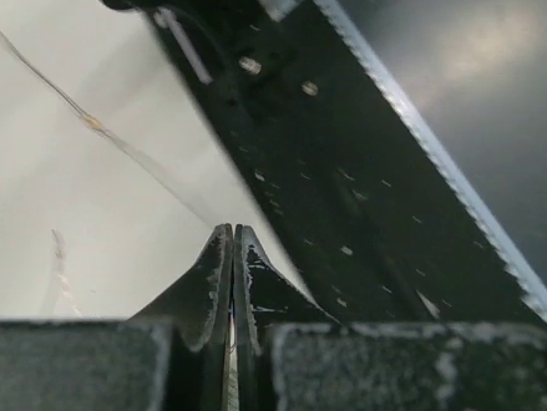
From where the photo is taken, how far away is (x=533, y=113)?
0.33 meters

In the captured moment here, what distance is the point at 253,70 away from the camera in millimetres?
395

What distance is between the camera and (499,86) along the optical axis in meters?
0.34

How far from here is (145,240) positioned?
434 millimetres

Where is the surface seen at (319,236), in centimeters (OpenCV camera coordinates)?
(3.4, 2.3, 37.7)

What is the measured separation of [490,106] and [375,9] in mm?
113

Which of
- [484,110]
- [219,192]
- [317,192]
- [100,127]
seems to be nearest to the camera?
[484,110]

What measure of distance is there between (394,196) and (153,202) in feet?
0.69

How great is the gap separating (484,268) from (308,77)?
0.19 metres

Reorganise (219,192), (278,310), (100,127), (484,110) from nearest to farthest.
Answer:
(278,310) < (484,110) < (219,192) < (100,127)

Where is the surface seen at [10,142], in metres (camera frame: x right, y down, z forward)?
(-0.282, -0.067, 0.499)

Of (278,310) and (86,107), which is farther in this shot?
(86,107)

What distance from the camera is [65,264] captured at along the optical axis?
0.46 m

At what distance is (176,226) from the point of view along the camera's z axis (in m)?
0.42

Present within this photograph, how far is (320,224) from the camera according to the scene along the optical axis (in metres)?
0.38

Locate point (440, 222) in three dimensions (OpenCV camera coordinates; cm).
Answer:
(11.5, 1.1, 34.7)

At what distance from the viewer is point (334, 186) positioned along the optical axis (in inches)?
14.73

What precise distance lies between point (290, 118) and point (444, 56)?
4.77 inches

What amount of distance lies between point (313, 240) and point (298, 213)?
0.02m

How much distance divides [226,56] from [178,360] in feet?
1.25

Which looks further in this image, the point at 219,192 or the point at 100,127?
the point at 100,127

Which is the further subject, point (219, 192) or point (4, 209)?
point (4, 209)

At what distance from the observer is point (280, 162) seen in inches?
15.37
